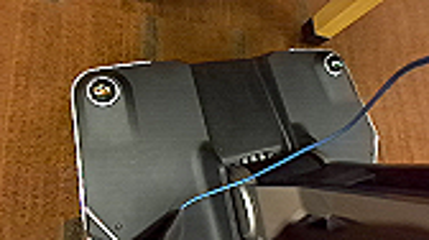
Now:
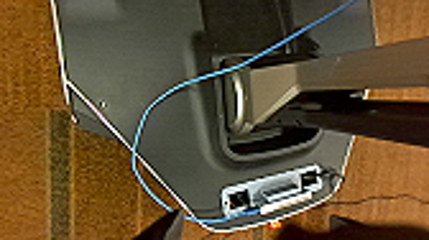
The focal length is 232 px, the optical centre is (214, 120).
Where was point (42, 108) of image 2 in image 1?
[57, 218]
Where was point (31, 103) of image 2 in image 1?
[48, 213]
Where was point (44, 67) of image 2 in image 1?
[62, 177]
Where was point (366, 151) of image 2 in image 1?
hidden
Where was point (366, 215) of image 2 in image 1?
out of view
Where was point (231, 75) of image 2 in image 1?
[238, 188]
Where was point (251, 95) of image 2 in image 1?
[261, 211]
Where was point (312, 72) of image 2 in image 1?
[314, 201]
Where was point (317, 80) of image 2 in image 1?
[320, 209]
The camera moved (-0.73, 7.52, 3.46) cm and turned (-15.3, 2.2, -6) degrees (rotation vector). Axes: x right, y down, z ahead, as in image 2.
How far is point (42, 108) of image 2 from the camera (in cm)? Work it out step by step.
In image 1: (57, 218)
Lens distortion: small
Without the rotation = (57, 218) rotated by (15.3, -2.2, 6) degrees = (48, 136)
Disparity in y = 136 − 108 = 28 px
Pixels from centre = 136 − 120 = 16 px
Depth = (focal length × move down − pixels from centre × move ahead) / disparity = (232 × 7.52 − 16 × 3.46) / 28 = (1744.64 − 55.36) / 28 = 1689.28 / 28 = 60.3 cm
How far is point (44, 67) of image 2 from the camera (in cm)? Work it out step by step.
In image 1: (62, 177)
Lens distortion: small
Without the rotation = (62, 177) rotated by (15.3, -2.2, 6) degrees = (50, 98)
Disparity in y = 98 − 67 = 31 px
Pixels from centre = 98 − 120 = -22 px
Depth = (focal length × move down − pixels from centre × move ahead) / disparity = (232 × 7.52 − (-22) × 3.46) / 31 = (1744.64 − (-76.12)) / 31 = 1820.76 / 31 = 58.7 cm
